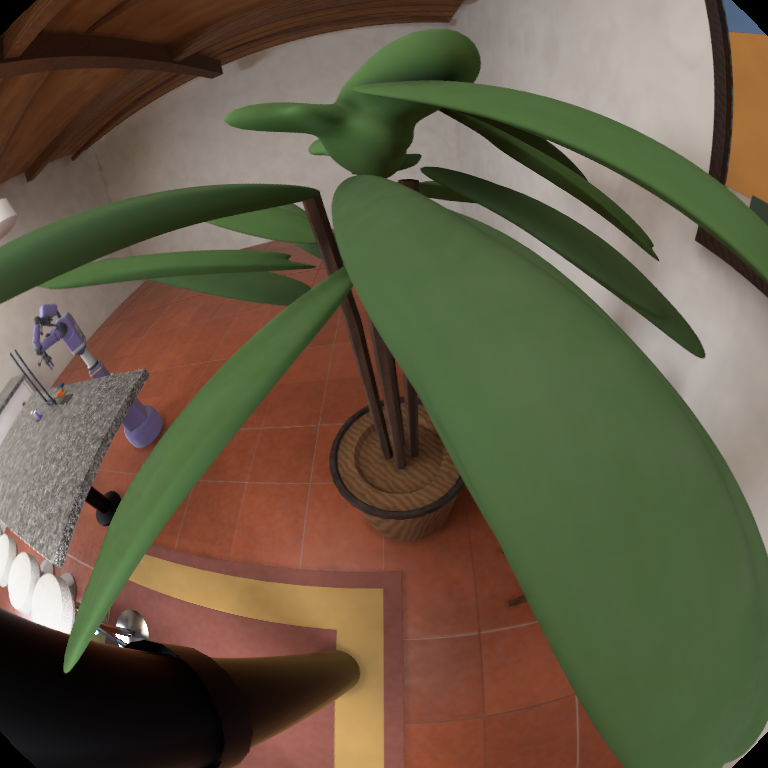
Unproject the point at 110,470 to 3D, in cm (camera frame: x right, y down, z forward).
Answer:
(-273.6, 86.5, 219.1)

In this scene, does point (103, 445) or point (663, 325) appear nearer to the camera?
point (663, 325)

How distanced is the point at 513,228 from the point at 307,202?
3.527 m

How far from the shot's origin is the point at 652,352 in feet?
4.462

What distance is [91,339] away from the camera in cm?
467.3

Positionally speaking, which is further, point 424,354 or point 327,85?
point 327,85

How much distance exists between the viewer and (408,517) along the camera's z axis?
1.185 m

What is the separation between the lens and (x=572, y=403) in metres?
0.122

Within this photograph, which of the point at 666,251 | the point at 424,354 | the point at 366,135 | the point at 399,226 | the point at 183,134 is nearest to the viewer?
the point at 424,354

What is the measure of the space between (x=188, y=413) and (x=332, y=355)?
2.660 m

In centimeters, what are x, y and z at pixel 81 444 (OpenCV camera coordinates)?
(-173.7, 34.7, 116.8)

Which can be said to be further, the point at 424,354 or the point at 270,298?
the point at 270,298

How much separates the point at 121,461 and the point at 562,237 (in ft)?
11.809

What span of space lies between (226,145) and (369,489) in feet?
23.063

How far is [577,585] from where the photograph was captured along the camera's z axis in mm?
86

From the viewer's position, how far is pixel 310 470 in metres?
2.069

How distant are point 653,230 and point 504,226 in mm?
2759

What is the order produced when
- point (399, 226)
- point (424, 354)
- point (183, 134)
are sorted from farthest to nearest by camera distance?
1. point (183, 134)
2. point (399, 226)
3. point (424, 354)

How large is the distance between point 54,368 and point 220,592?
6.338 meters

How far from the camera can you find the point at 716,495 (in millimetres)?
70

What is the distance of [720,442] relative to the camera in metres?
0.830

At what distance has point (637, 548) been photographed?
0.079 meters

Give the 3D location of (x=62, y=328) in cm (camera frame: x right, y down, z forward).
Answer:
(-241.4, -41.7, 142.2)
